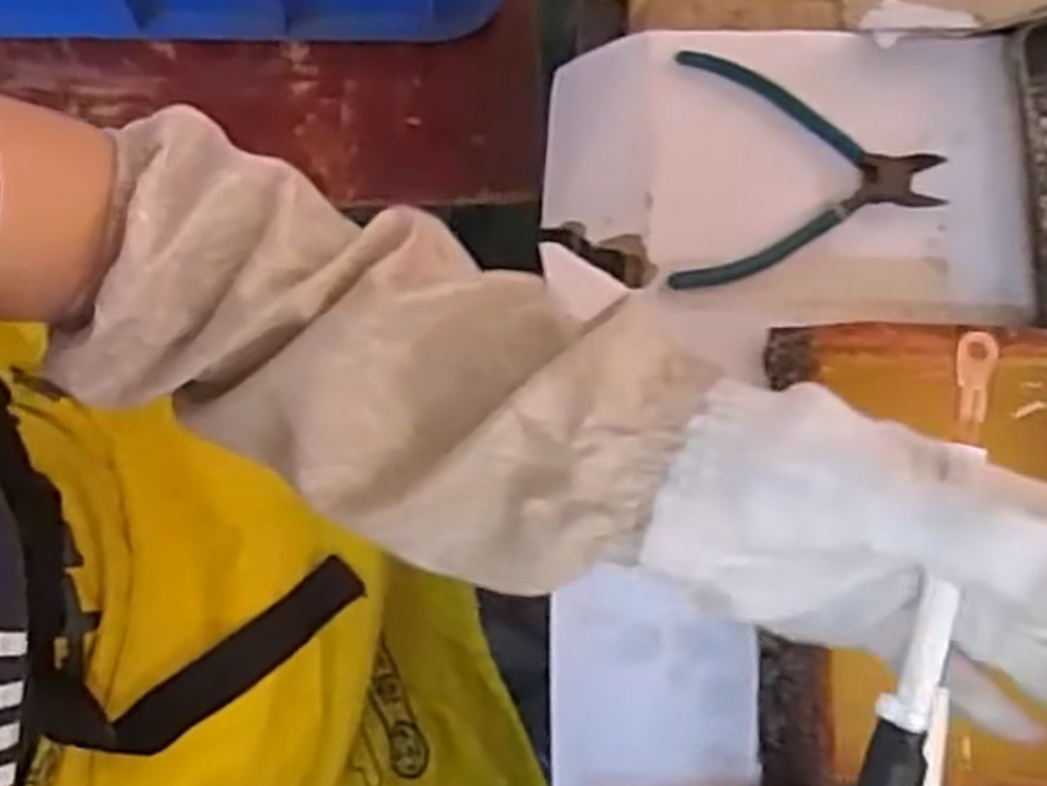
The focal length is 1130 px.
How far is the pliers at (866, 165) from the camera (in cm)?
57.5
